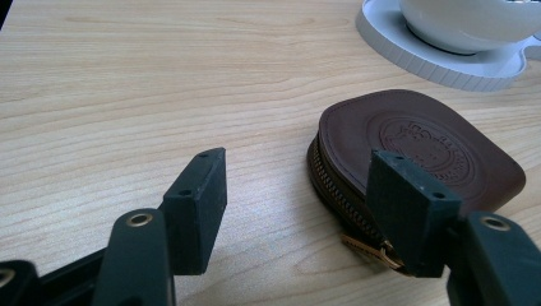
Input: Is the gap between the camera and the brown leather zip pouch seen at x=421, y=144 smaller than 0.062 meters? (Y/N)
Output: N
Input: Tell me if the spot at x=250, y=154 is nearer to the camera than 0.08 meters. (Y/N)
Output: N
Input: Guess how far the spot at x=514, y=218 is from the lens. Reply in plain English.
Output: The camera is 0.158 meters from the spot at x=514, y=218.
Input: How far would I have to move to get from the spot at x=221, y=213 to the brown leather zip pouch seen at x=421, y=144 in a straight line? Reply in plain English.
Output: Straight line: 0.111 meters.
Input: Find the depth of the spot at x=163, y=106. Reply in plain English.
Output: About 0.170 meters.
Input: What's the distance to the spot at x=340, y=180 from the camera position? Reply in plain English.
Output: Depth: 0.123 meters.
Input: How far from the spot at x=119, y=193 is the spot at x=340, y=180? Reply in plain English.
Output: That's roughly 0.103 meters.
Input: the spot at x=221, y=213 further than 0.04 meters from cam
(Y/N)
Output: Y
